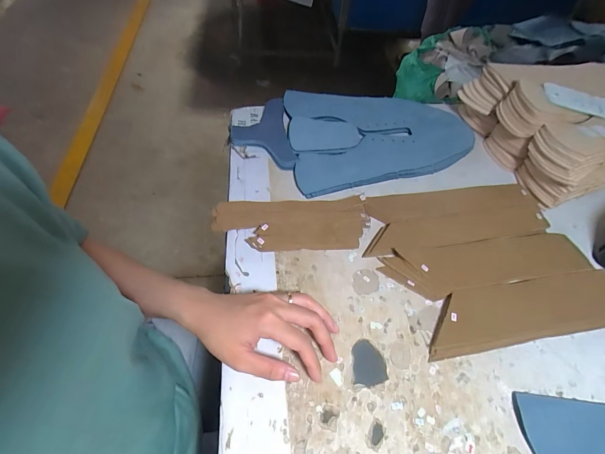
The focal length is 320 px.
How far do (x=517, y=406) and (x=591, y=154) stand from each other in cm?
30.7

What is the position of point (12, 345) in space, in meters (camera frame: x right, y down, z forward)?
(-0.148, 0.060, 0.155)

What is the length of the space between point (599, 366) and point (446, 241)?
0.618ft

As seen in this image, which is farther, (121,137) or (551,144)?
(121,137)

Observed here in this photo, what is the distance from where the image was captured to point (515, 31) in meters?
1.163

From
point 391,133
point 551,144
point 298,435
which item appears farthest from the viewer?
point 391,133

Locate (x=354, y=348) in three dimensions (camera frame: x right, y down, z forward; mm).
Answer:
(52, 124, 327)

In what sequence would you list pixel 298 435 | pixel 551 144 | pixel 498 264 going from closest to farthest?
1. pixel 298 435
2. pixel 498 264
3. pixel 551 144

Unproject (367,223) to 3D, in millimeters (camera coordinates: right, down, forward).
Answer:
(84, -4, 415)

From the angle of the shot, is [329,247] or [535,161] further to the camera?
[535,161]

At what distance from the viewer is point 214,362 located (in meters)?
0.493

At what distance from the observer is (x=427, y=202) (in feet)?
1.401

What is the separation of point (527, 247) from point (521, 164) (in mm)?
157

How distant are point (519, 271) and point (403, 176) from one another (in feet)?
0.611

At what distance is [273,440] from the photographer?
27.6 centimetres

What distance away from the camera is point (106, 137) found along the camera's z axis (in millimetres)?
1727

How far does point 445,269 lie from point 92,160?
188.2cm

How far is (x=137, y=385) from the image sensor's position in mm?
236

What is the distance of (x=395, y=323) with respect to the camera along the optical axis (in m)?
0.346

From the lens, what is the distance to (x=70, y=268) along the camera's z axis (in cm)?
20.5

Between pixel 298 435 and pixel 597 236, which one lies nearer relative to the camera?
pixel 298 435

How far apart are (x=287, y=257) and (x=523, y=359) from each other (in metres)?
0.268

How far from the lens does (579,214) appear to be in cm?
45.1
